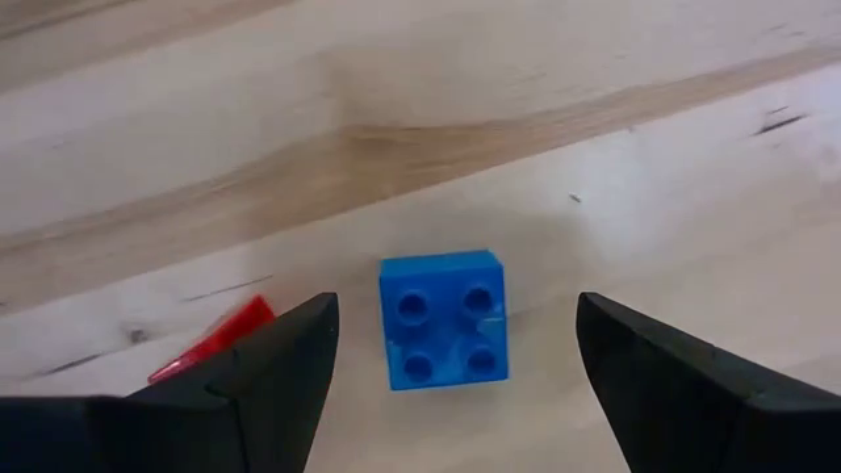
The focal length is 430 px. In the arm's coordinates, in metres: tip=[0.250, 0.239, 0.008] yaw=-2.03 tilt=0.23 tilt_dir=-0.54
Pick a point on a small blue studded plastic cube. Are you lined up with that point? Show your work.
Small blue studded plastic cube: pixel (443, 319)
Where the gripper would land: (462, 314)
Offset right in the image: about -0.005 m
Offset up in the image: about 0.000 m
Image right, in the arm's axes = (cos(yaw), sin(yaw)) = (cos(-2.03), sin(-2.03)) = (-0.443, -0.896)
Image up, in the arm's axes = (-sin(yaw), cos(yaw)) = (0.896, -0.443)
Move = offset right * image right + offset up * image up = -0.005 * (-0.443, -0.896) + 0.000 * (0.896, -0.443) = (0.002, 0.004) m
Goal = tip + move = (0.250, 0.239) + (0.002, 0.004) = (0.252, 0.243) m
Distance to move = sqrt(0.002^2 + 0.004^2) = 0.004 m
Lined up (within 0.02 m)? 0.004 < 0.02, so yes
